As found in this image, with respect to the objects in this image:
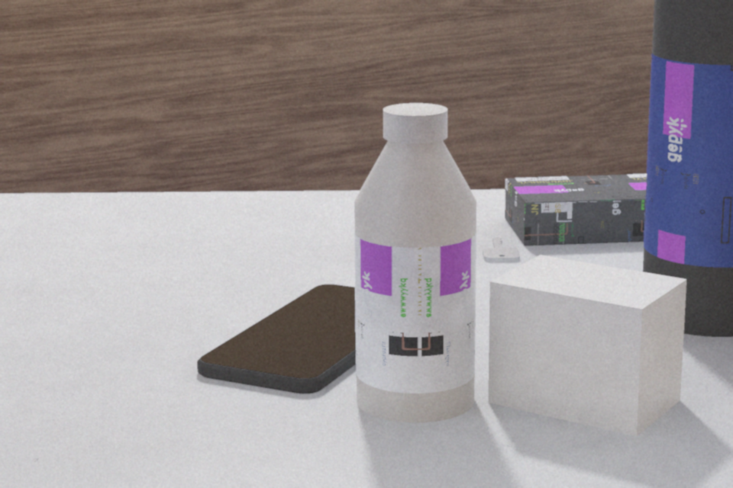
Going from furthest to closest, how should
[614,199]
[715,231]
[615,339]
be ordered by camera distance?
[614,199] → [715,231] → [615,339]

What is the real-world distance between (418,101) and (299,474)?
281.5 centimetres

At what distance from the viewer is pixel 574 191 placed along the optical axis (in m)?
1.024

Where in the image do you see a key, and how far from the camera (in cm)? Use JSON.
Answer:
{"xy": [500, 252], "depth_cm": 97.9}

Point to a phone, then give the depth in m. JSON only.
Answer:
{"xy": [292, 345], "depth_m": 0.799}

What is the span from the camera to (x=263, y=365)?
0.770 meters

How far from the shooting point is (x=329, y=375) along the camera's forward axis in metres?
0.763

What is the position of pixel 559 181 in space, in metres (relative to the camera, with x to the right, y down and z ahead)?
(0.134, -0.044, 1.051)

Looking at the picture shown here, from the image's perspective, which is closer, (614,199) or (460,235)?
(460,235)

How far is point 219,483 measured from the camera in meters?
0.656

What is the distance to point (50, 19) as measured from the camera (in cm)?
298.3

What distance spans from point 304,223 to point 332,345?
27.4cm

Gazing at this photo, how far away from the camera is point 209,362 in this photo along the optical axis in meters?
0.775

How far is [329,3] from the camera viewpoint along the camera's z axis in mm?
3274

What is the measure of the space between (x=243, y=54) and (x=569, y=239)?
7.447 feet

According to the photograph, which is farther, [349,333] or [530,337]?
[349,333]

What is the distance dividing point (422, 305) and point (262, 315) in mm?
192

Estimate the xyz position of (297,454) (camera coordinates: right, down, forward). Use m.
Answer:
(-0.031, 0.095, 0.685)

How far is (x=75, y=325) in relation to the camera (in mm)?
859
